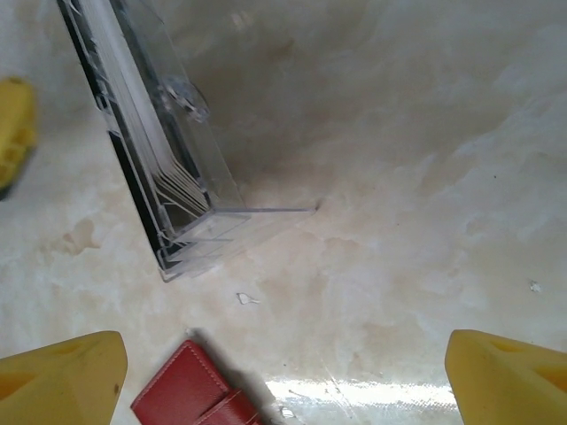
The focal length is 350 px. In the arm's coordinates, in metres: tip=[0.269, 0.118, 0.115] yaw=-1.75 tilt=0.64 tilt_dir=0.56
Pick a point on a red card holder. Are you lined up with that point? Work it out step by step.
Red card holder: at (188, 393)
Where the gripper would land if it went straight down: (371, 283)
Offset right in the picture ≈ -0.113 m
Offset up in the picture ≈ -0.076 m
Picture right, in the arm's axes = (cos(yaw), sin(yaw)) = (cos(-1.75), sin(-1.75)) = (-0.178, -0.984)
Picture up, in the arm's axes = (-sin(yaw), cos(yaw)) = (0.984, -0.178)
Move = offset right × picture right + offset up × picture up = -0.113 × (-0.178, -0.984) + (-0.076) × (0.984, -0.178) = (-0.055, 0.125) m
New position = tip + move = (0.269, 0.118) + (-0.055, 0.125) = (0.214, 0.243) m
Distance to move = √((-0.055)² + 0.125²) = 0.137 m
Lined up (within 0.02 m)? 0.137 ≥ 0.02, so no
